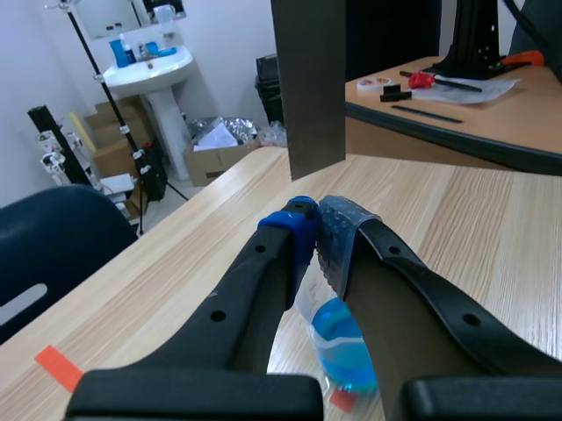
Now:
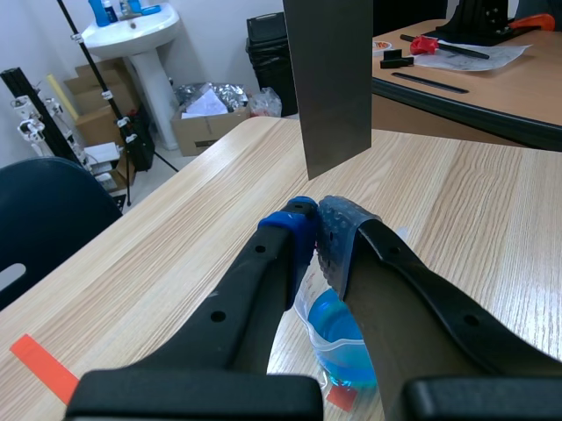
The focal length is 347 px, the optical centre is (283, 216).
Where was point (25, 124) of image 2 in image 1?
[48, 157]
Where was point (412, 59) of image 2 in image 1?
[410, 93]
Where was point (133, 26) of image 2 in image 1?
[150, 67]
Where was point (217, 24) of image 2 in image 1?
[228, 63]
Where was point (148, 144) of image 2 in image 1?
[161, 175]
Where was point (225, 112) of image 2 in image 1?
[235, 145]
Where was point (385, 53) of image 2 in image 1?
[385, 87]
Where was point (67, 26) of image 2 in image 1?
[90, 67]
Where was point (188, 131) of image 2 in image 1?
[199, 162]
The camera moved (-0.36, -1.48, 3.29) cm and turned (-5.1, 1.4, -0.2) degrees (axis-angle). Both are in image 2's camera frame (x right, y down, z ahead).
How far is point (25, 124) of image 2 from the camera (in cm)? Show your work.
Match in image 1: (48, 157)
Lens distortion: small
Corrected for the turn = (48, 157) rotated by (5.1, -1.4, 0.2) degrees = (31, 122)
Shift in x = 31 - 25 = 6 px, too small to triangulate
Estimated depth ~ 143.1 cm
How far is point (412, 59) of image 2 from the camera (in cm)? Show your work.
Match in image 1: (410, 93)
Lens distortion: small
Corrected for the turn = (410, 93) rotated by (5.1, -1.4, 0.2) degrees = (405, 59)
Shift in x = 405 - 412 = -7 px, too small to triangulate
Estimated depth ~ 75.0 cm
